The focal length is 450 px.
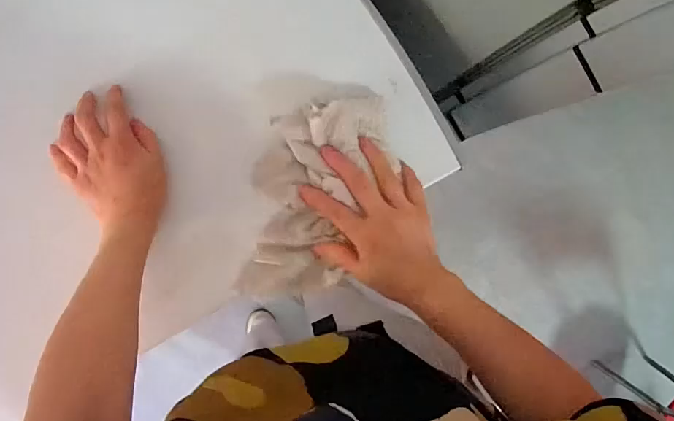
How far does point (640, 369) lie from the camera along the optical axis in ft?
5.07

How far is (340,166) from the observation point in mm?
444

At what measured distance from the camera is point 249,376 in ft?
1.14

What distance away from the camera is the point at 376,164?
0.45 m

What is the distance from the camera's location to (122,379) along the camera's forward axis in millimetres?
287

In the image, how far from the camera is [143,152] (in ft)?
1.34

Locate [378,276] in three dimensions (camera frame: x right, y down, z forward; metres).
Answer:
(0.040, 0.063, 0.427)

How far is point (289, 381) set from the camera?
344 mm

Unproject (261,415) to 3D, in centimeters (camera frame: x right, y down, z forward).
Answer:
(-5.4, 14.9, 30.0)

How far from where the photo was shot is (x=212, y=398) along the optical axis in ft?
1.03

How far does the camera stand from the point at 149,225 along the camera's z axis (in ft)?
1.30

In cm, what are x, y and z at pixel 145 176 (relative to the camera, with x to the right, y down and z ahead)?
(-18.0, -3.8, 40.2)
